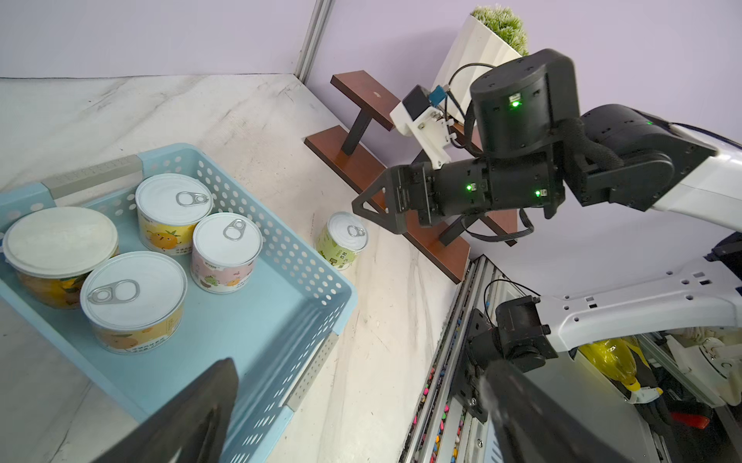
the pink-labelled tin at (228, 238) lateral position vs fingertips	Left by 165 millimeters.
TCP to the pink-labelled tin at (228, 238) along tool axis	214 millimeters.
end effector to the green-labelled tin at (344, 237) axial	306 millimeters.
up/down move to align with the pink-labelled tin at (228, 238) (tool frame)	Down by 65 millimeters.
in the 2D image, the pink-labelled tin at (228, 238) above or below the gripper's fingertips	Above.
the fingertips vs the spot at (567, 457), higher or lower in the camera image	Higher.
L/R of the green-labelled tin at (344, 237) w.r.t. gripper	Left.
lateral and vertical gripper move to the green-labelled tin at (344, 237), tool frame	Left by 33 millimeters, down by 113 millimeters.
